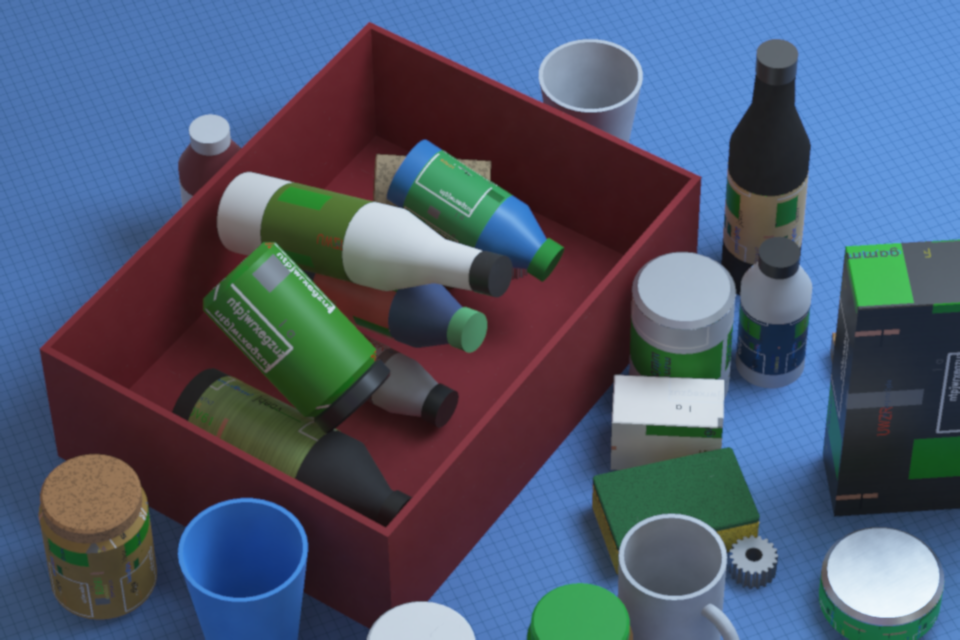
Operator: How much distance separates the camera from the gear at pixel <753, 562>?
Robot: 2.26m from the camera.
Operator: Distance of the jar at pixel <296, 337> from the lens?
Robot: Depth: 2.22m.
Operator: What is the distance between the camera and the bottle at pixel <774, 316>?
Robot: Maybe 2.33m.
